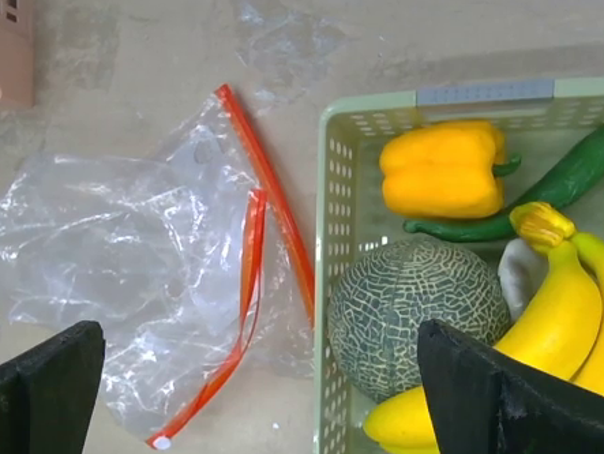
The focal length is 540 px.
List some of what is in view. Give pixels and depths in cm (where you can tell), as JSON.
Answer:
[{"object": "bag", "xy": [104, 255], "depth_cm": 47.3}, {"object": "melon", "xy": [417, 316]}, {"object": "green cucumber", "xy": [569, 179], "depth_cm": 37.0}]

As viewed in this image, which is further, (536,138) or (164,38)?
(164,38)

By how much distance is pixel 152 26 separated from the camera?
51.7 centimetres

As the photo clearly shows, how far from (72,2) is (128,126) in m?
0.147

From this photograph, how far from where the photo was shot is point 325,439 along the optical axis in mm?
381

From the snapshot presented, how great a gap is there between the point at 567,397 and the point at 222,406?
0.435 metres

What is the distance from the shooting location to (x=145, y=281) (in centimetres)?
49.1

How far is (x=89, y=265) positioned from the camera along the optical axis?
464 mm

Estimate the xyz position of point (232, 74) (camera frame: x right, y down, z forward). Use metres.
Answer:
(-0.063, -0.136, 0.490)

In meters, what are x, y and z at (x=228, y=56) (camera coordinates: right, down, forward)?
(-0.067, -0.153, 0.492)

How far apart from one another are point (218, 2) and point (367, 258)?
0.940 feet

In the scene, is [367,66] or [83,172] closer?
[367,66]

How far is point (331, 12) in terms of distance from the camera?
0.464m

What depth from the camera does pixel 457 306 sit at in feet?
1.036

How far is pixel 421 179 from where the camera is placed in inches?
14.70

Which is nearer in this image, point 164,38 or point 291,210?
point 291,210

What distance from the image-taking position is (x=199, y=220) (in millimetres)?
495

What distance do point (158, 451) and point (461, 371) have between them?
0.467 metres
